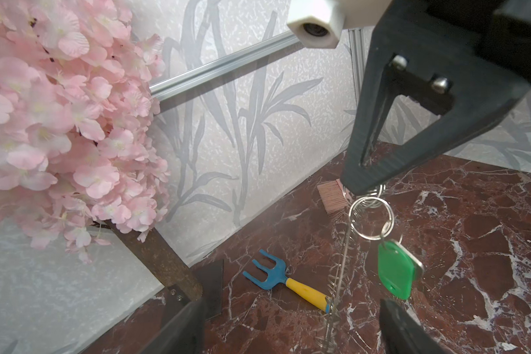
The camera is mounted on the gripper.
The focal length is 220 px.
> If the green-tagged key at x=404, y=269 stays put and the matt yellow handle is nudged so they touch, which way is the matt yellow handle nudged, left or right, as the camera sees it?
right
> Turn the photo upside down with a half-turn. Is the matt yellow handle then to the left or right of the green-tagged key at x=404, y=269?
right
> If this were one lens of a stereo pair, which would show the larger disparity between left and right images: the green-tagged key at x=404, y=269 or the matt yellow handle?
the green-tagged key
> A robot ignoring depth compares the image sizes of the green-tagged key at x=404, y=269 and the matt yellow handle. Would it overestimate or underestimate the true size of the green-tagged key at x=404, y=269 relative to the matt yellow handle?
overestimate
